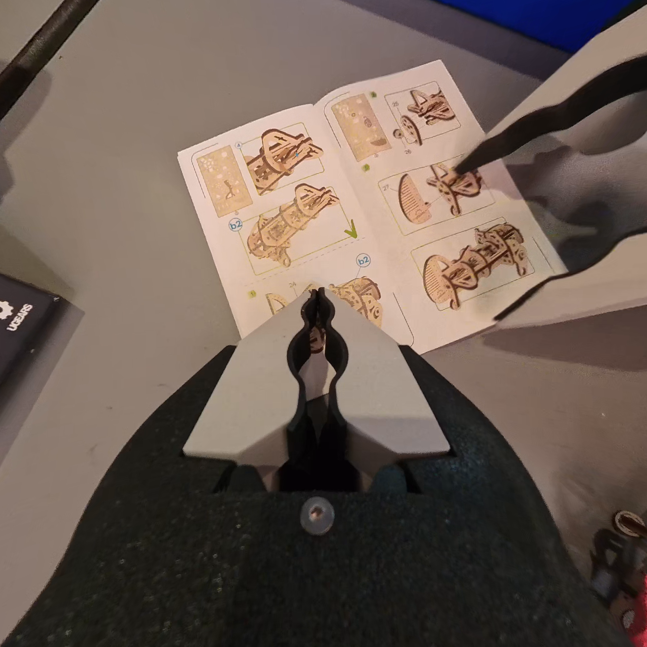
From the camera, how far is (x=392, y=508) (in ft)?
0.167

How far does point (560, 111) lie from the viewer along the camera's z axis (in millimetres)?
119

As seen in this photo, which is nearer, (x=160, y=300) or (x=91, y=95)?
(x=160, y=300)

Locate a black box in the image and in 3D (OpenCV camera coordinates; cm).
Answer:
[11, 329], at (-14.7, 0.3, 13.0)

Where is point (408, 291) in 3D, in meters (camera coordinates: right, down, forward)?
(0.047, -0.018, 0.154)

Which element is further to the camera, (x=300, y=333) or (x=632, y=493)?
(x=632, y=493)

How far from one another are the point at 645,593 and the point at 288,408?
0.499ft

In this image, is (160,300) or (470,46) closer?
(160,300)

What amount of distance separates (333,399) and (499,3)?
0.842ft

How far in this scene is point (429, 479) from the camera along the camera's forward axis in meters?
0.059

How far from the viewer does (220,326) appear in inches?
5.99

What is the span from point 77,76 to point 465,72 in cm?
24.9

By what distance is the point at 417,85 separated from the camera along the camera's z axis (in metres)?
0.174

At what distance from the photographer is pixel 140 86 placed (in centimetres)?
17.7

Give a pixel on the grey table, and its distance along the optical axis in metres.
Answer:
[126,142], 0.171 metres

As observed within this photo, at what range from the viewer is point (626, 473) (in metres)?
0.137

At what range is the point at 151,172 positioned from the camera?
168 millimetres

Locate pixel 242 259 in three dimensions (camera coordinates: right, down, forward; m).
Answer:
(-0.046, -0.037, 0.158)

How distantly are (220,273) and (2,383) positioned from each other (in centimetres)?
13.0
